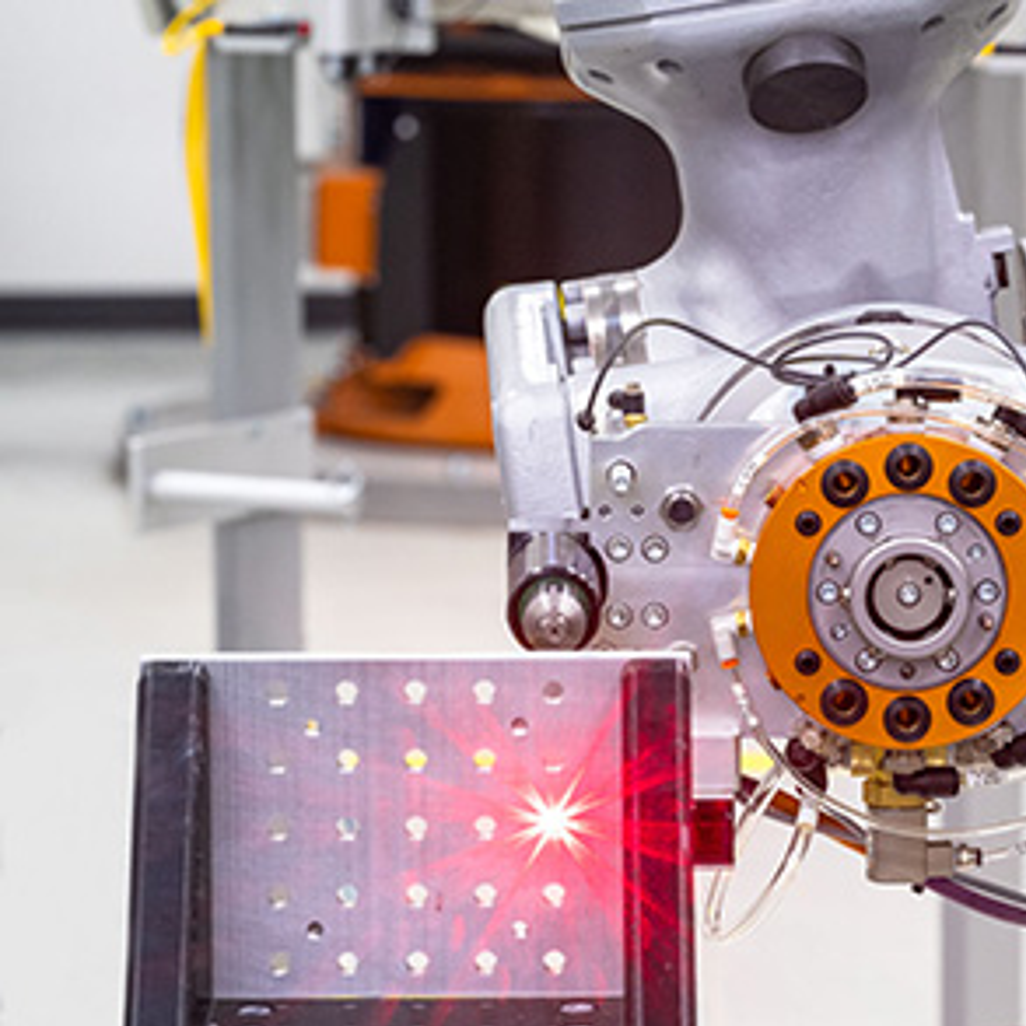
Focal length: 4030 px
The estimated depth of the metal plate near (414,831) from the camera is 6.8 feet.
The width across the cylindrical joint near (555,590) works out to 0.2 feet.
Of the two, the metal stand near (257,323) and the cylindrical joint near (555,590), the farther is the metal stand.
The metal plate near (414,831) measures 0.7 feet across.
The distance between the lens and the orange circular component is 7.1 feet.
